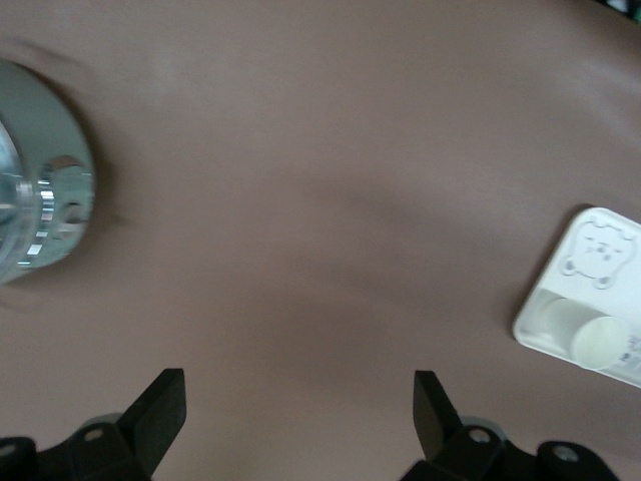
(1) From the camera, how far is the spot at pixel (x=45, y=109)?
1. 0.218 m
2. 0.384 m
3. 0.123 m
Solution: 2. 0.384 m
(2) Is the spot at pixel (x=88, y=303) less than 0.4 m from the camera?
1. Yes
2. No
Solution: 2. No
